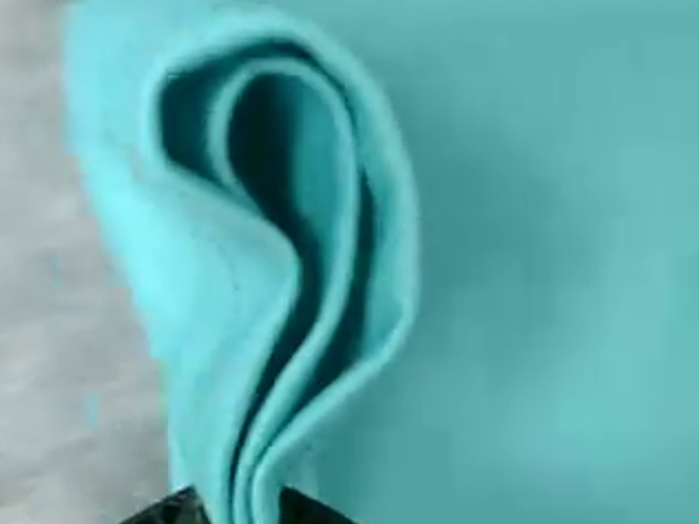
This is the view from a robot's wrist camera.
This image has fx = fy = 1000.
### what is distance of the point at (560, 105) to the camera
160 mm

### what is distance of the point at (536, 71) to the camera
159 mm

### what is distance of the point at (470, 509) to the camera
170 mm

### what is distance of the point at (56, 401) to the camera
167 mm

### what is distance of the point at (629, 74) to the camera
161 mm

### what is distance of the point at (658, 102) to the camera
162 mm

